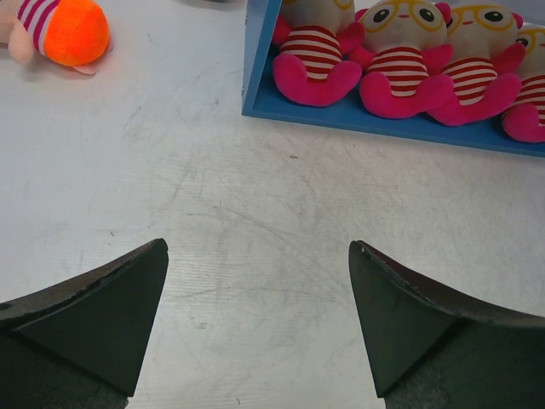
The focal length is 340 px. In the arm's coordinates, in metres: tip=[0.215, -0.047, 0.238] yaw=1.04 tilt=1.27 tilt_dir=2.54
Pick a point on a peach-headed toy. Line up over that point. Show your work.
Peach-headed toy: pixel (404, 54)
Where the gripper would land: (220, 300)
Error right in the image ≈ 0.206 m
Error up in the image ≈ 0.302 m
Image right, in the arm's axes = (cos(yaw), sin(yaw)) = (cos(1.04), sin(1.04)) = (0.506, 0.862)
Image up, in the arm's axes = (-sin(yaw), cos(yaw)) = (-0.862, 0.506)
Move = error right * image right + error up * image up = 0.206 * (0.506, 0.862) + 0.302 * (-0.862, 0.506) = (-0.156, 0.330) m
Goal = tip + move = (0.215, -0.047) + (-0.156, 0.330) = (0.059, 0.283) m
Distance to move = sqrt((-0.156)^2 + 0.330^2) = 0.365 m
Lined up before moving (within 0.02 m)? 0.365 >= 0.02, so no
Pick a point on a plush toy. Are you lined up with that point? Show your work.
Plush toy: pixel (317, 31)
Where the gripper would land: (220, 300)
Error right in the image ≈ 0.089 m
Error up in the image ≈ 0.310 m
Image right, in the arm's axes = (cos(yaw), sin(yaw)) = (cos(1.04), sin(1.04)) = (0.506, 0.862)
Image up, in the arm's axes = (-sin(yaw), cos(yaw)) = (-0.862, 0.506)
Move = error right * image right + error up * image up = 0.089 * (0.506, 0.862) + 0.310 * (-0.862, 0.506) = (-0.222, 0.234) m
Goal = tip + move = (0.215, -0.047) + (-0.222, 0.234) = (-0.007, 0.187) m
Distance to move = sqrt((-0.222)^2 + 0.234^2) = 0.323 m
Lined up (within 0.02 m)? 0.323 >= 0.02, so no
